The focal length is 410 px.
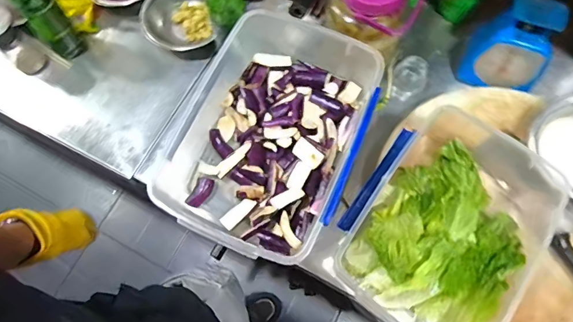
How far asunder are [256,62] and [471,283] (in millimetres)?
441

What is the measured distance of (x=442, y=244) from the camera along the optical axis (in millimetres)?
580

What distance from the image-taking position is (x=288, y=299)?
4.465 feet

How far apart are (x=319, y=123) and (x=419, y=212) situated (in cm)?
21.7

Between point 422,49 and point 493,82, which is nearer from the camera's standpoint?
point 493,82

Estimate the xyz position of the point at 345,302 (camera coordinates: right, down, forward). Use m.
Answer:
(0.193, 0.467, 1.388)

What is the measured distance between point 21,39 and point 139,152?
0.293 m

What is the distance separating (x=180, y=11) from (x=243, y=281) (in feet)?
2.941

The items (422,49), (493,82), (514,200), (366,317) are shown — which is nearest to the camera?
(514,200)

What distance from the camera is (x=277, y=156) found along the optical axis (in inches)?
22.72

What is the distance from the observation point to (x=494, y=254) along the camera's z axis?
56.6cm

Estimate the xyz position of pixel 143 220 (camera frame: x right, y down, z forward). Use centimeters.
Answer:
(-50.8, 20.8, 143.8)

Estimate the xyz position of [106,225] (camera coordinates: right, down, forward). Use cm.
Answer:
(-63.4, 22.5, 142.2)

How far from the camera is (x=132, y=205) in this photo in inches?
57.27

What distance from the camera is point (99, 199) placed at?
1463mm

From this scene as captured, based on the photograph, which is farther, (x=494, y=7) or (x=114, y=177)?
(x=114, y=177)

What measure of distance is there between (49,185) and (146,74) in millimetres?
967

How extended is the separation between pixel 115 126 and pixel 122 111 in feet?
0.114

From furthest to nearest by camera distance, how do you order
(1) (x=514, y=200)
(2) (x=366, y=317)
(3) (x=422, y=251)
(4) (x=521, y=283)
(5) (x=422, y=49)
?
(2) (x=366, y=317) → (5) (x=422, y=49) → (1) (x=514, y=200) → (3) (x=422, y=251) → (4) (x=521, y=283)

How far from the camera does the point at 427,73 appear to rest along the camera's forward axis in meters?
0.767

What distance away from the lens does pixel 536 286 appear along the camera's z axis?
0.628 m

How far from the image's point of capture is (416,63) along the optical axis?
2.448ft

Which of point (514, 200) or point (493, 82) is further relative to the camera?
point (493, 82)
